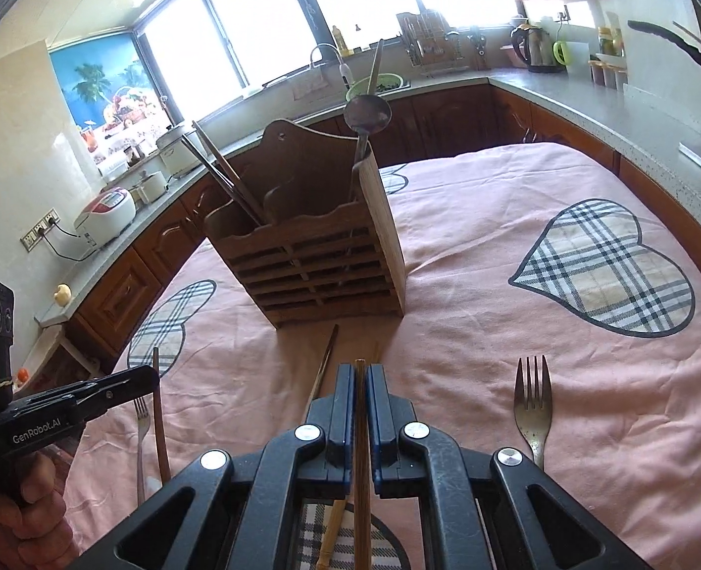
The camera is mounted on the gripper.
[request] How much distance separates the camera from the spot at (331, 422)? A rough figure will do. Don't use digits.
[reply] eight centimetres
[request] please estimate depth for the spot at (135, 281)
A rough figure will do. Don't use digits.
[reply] ninety-eight centimetres
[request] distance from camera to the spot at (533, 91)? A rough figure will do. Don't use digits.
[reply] sixty centimetres
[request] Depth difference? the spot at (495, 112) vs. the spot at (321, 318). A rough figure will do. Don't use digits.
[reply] seventy-seven centimetres
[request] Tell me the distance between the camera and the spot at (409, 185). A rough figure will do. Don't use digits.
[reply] forty-seven centimetres
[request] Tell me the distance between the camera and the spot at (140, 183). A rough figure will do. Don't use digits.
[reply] one hundred twenty-four centimetres
